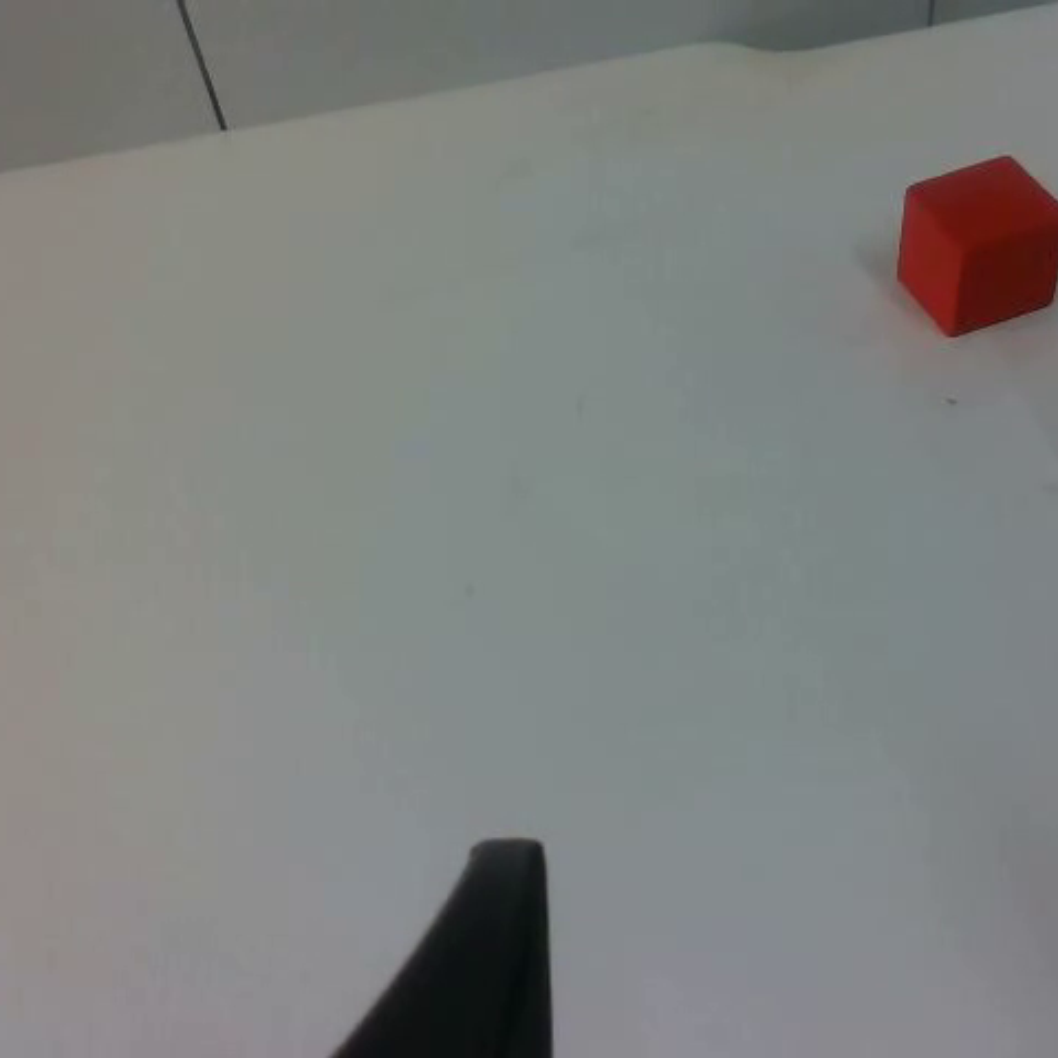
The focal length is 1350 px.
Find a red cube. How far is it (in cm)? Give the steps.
Pixel: (984, 230)
Edge pixels: (959, 170), (1008, 318)
Size in the image = √((1008 - 959)² + (318 - 170)²) = 156 px
Real size ≈ 6.5 cm
Distance = focal length · real size / size in the image = 1350 · 6.5 / 156 = 56.2 cm
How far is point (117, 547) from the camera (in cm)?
54.0
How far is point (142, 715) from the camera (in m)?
0.485
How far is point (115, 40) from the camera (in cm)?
69.0
